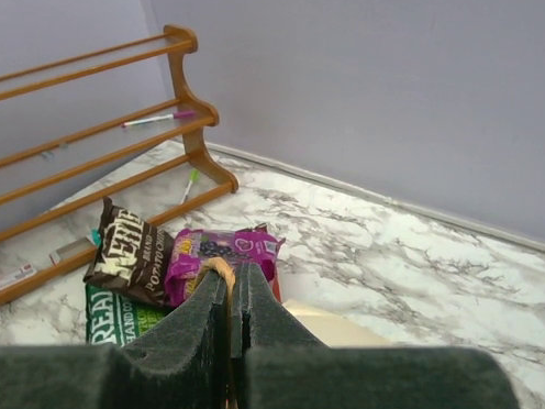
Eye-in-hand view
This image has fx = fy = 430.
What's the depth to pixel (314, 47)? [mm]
Approx. 795 mm.
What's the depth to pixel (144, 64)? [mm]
Approx. 1020 mm.
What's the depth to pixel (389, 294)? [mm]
Approx. 653 mm.
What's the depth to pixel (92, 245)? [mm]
Approx. 749 mm.
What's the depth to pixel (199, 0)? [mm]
Approx. 885 mm.
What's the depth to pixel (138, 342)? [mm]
Approx. 80 mm.
